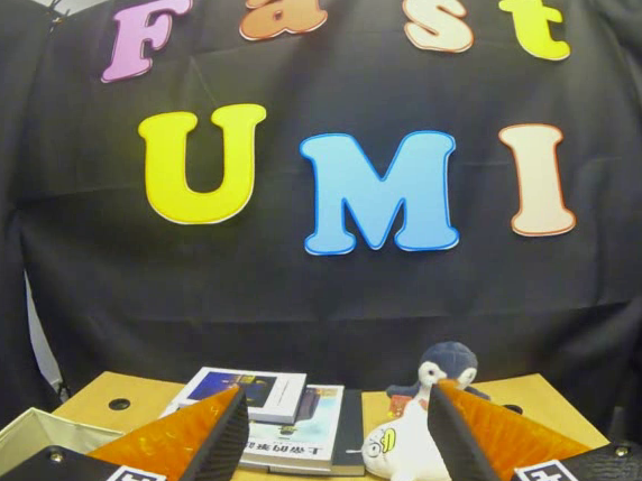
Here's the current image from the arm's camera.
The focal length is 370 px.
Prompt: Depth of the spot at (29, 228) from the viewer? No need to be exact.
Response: 88 centimeters.

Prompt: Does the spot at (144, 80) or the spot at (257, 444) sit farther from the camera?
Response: The spot at (144, 80).

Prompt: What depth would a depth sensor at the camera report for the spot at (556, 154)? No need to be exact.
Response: 74 centimeters.

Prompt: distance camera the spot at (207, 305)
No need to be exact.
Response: 87 centimeters.

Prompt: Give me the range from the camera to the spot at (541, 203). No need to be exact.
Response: 76 centimeters.

